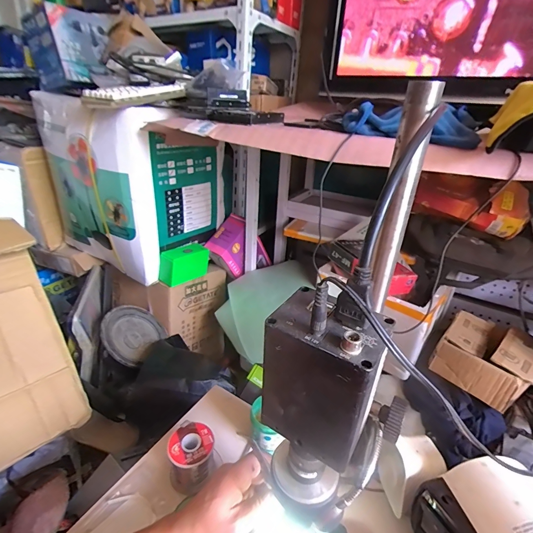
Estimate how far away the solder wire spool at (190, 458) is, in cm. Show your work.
Edges: (190, 422), (190, 496)
Actual size ≈ 10.7 cm
Size in the image = 496 - 422 = 74 px
Focal length ≈ 310 px
Distance = focal length * actual size / size in the image = 310 * 10.7 / 74 = 44.8 cm
